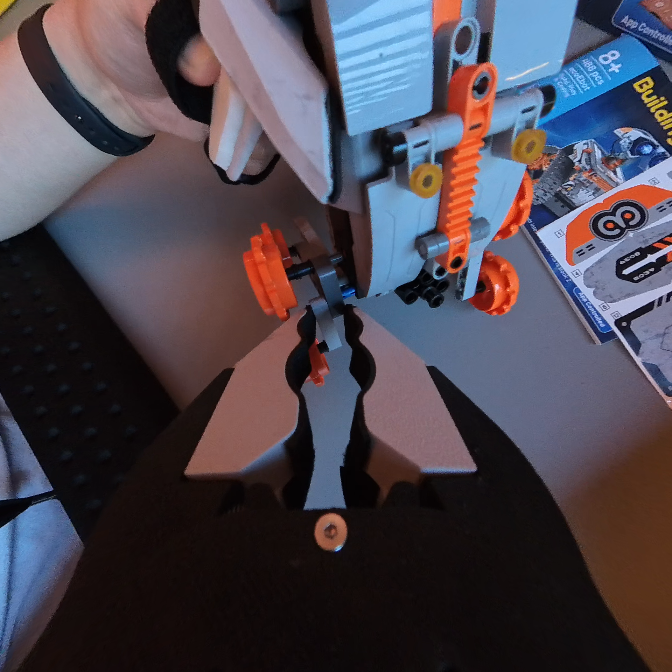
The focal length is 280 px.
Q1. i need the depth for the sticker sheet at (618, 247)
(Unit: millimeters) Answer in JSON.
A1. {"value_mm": 177}

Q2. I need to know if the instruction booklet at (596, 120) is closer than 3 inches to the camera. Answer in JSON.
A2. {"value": false}

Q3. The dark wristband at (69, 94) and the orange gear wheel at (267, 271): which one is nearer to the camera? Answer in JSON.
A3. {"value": "orange gear wheel"}

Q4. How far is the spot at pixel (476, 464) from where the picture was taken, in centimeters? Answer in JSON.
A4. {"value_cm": 6.5}

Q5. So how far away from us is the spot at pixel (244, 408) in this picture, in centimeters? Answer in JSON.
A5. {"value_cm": 8.0}

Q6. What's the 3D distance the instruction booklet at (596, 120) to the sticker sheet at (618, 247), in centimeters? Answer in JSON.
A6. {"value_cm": 9.2}

